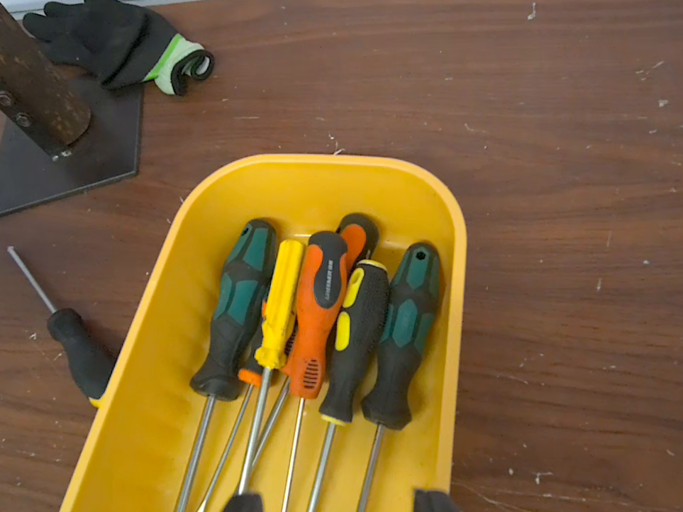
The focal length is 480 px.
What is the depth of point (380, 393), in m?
0.25
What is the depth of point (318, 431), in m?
0.27
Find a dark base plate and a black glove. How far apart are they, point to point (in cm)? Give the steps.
Dark base plate: pixel (32, 181), depth: about 43.7 cm
Black glove: pixel (103, 36), depth: about 48.9 cm
Offset across the image: about 15.2 cm
Depth offset = 48.9 - 43.7 = 5.2 cm
Total distance = sqrt(offset across the image^2 + depth offset^2) = sqrt(15.2^2 + 5.2^2) = 16.1 cm
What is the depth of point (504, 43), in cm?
39.3
